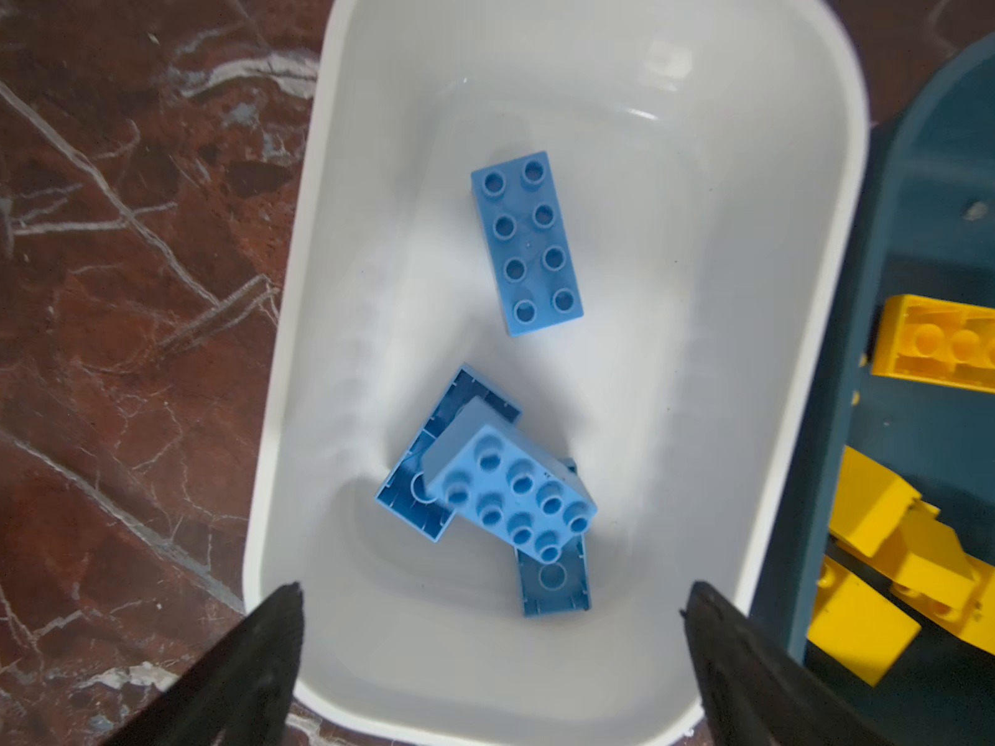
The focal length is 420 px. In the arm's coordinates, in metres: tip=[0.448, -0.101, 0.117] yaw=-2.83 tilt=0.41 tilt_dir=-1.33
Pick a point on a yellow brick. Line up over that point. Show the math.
Yellow brick: pixel (862, 630)
Going straight down, the gripper lands at: (483, 511)
Gap right in the image ≈ 0.157 m
Gap up in the image ≈ -0.055 m
Image right, in the arm's axes = (cos(yaw), sin(yaw)) = (cos(-2.83), sin(-2.83)) = (-0.952, -0.307)
Image up, in the arm's axes = (-sin(yaw), cos(yaw)) = (0.307, -0.952)
Move = gap right × image right + gap up × image up = 0.157 × (-0.952, -0.307) + (-0.055) × (0.307, -0.952) = (-0.166, 0.004) m
New position = tip + move = (0.448, -0.101) + (-0.166, 0.004) = (0.282, -0.097) m
Distance to move = √((-0.166)² + 0.004²) = 0.166 m
Lined up to begin with (within 0.02 m)? 0.166 ≥ 0.02, so no
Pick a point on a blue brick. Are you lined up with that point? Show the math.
Blue brick: pixel (513, 190)
Going straight down, the gripper lands at: (483, 511)
Gap right in the image ≈ 0.013 m
Gap up in the image ≈ 0.113 m
Image right, in the arm's axes = (cos(yaw), sin(yaw)) = (cos(-2.83), sin(-2.83)) = (-0.952, -0.307)
Image up, in the arm's axes = (-sin(yaw), cos(yaw)) = (0.307, -0.952)
Move = gap right × image right + gap up × image up = 0.013 × (-0.952, -0.307) + 0.113 × (0.307, -0.952) = (0.022, -0.112) m
New position = tip + move = (0.448, -0.101) + (0.022, -0.112) = (0.470, -0.213) m
Distance to move = √(0.022² + (-0.112)²) = 0.114 m
Lined up (within 0.02 m)? 0.114 ≥ 0.02, so no
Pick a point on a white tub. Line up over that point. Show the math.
White tub: pixel (696, 110)
Going straight down, the gripper lands at: (483, 511)
Gap right in the image ≈ 0.086 m
Gap up in the image ≈ 0.144 m
Image right, in the arm's axes = (cos(yaw), sin(yaw)) = (cos(-2.83), sin(-2.83)) = (-0.952, -0.307)
Image up, in the arm's axes = (-sin(yaw), cos(yaw)) = (0.307, -0.952)
Move = gap right × image right + gap up × image up = 0.086 × (-0.952, -0.307) + 0.144 × (0.307, -0.952) = (-0.038, -0.163) m
New position = tip + move = (0.448, -0.101) + (-0.038, -0.163) = (0.410, -0.264) m
Distance to move = √((-0.038)² + (-0.163)²) = 0.167 m
Lined up to begin with (within 0.02 m)? 0.167 ≥ 0.02, so no
